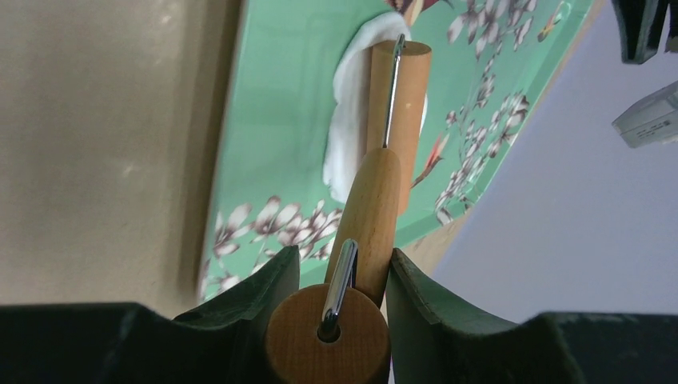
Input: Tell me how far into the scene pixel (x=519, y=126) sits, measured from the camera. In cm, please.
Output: 47.3 cm
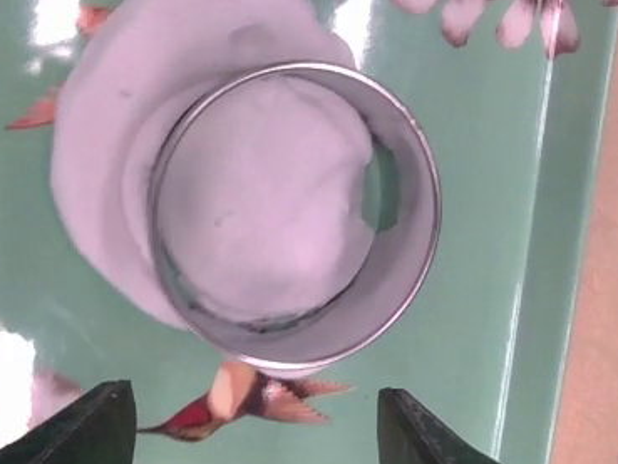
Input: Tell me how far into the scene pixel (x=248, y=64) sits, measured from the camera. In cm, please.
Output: 21.1 cm
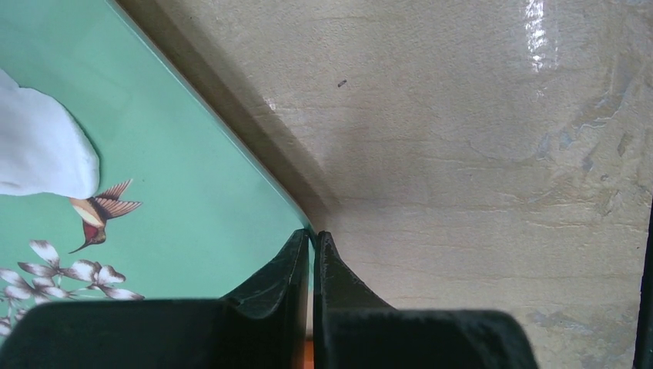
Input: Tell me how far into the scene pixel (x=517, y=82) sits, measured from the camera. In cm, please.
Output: 11.8 cm
